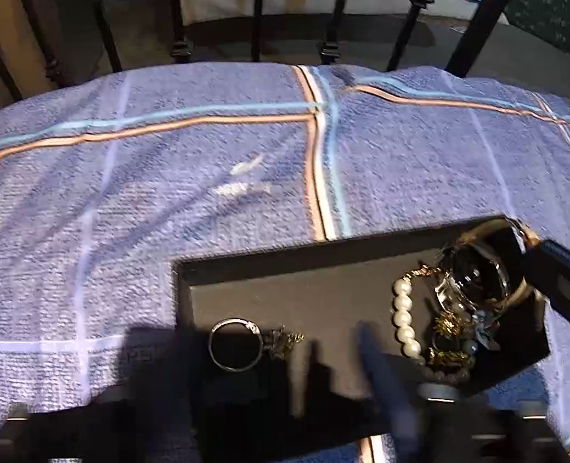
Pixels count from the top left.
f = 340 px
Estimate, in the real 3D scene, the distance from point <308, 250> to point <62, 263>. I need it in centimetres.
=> 14.8 centimetres
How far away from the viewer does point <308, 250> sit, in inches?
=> 6.4 inches
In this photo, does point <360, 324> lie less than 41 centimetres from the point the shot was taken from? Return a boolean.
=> True
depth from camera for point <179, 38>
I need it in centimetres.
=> 42.3 centimetres
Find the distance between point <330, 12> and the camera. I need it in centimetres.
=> 78.5 centimetres
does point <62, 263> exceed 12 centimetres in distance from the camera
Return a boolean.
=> True
